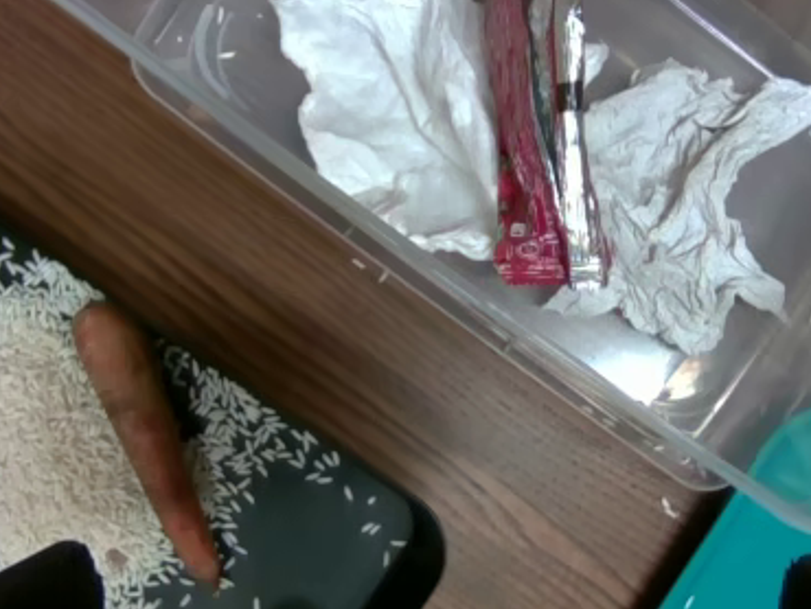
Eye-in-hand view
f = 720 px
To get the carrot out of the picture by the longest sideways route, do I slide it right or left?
Right.
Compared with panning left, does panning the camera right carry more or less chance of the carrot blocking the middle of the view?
Less.
